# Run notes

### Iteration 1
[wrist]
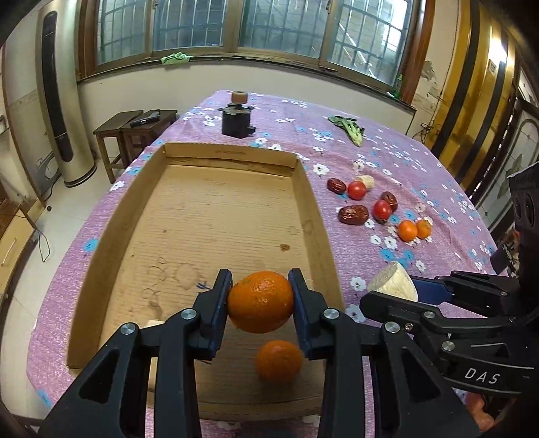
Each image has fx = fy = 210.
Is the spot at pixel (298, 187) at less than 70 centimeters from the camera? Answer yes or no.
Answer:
Yes.
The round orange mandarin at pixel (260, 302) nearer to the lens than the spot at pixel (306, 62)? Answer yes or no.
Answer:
Yes.

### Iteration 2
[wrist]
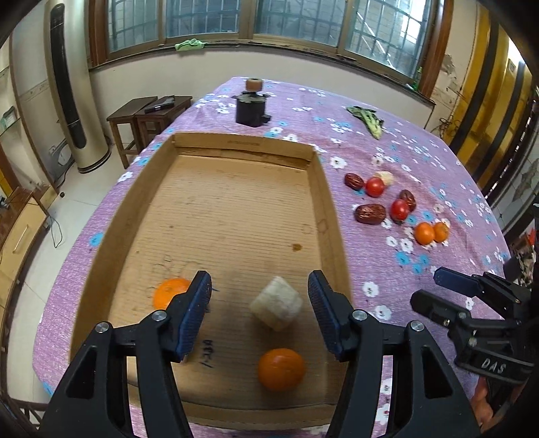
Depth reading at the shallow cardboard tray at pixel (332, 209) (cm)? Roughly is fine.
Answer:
Roughly 21 centimeters.
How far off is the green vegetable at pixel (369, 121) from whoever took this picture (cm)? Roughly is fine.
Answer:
Roughly 44 centimeters.
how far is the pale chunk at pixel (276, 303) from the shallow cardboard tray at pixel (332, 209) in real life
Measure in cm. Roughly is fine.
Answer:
Roughly 12 centimeters.
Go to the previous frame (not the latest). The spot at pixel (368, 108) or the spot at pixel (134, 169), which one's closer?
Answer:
The spot at pixel (134, 169).

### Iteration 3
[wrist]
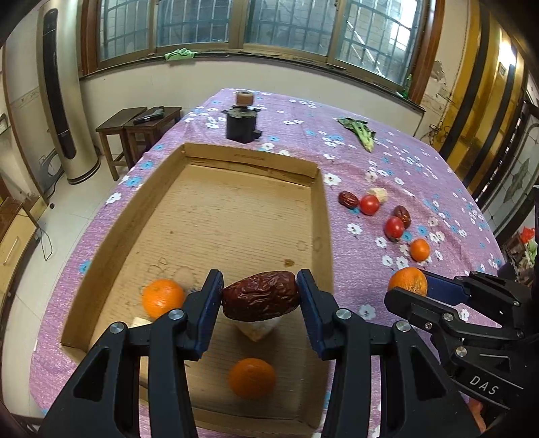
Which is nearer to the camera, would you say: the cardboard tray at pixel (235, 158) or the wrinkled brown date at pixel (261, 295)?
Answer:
The wrinkled brown date.

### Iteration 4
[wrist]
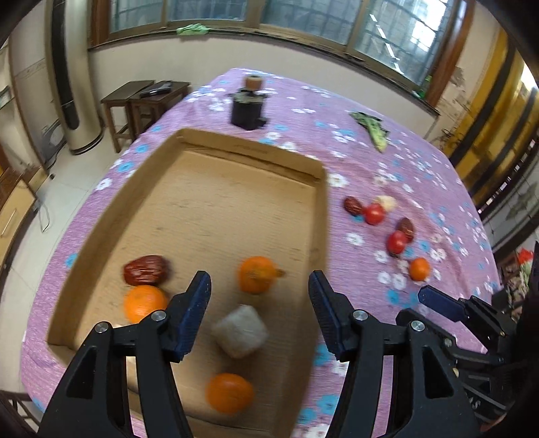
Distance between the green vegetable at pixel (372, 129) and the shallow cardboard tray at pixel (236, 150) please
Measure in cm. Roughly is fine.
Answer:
Roughly 37 centimeters.
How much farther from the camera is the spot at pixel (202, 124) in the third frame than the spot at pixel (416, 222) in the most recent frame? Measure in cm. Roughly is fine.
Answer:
11 centimeters.
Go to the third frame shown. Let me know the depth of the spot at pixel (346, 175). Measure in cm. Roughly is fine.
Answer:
Roughly 34 centimeters.

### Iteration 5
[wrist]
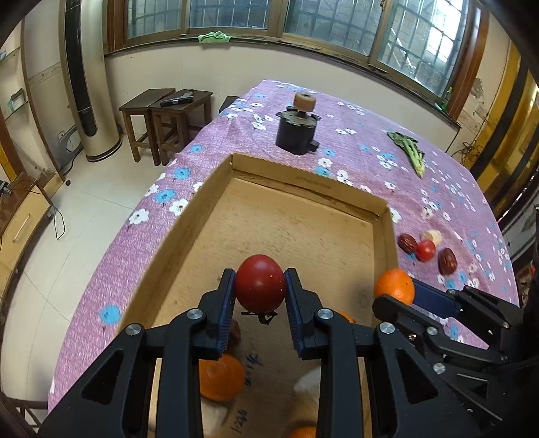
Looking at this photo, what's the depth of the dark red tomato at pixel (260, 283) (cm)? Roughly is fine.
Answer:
Roughly 10 centimeters.
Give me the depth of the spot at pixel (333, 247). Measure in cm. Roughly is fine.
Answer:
Roughly 21 centimeters.
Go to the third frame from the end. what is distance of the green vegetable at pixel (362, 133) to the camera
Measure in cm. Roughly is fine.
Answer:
Roughly 46 centimeters.
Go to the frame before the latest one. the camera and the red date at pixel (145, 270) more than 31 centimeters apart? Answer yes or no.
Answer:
No.
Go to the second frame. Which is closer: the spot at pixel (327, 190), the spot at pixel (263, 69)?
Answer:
The spot at pixel (327, 190).
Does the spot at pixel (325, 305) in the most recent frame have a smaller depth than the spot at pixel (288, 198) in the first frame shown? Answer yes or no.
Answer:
Yes.
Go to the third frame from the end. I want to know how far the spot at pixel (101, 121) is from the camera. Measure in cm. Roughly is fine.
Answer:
Roughly 128 centimeters.
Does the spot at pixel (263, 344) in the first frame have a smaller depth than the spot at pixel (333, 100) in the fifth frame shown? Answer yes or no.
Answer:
Yes.
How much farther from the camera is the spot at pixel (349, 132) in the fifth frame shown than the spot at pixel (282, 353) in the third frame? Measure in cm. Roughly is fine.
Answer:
26 centimeters.
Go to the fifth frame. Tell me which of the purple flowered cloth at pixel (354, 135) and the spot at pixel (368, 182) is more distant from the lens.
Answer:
The purple flowered cloth at pixel (354, 135).
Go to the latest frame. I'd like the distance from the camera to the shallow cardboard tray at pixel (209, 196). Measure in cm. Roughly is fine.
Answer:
Roughly 21 centimeters.
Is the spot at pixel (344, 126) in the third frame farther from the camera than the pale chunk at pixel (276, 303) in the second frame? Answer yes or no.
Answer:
Yes.
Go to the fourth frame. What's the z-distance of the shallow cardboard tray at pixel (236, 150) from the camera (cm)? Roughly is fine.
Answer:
Roughly 26 centimeters.
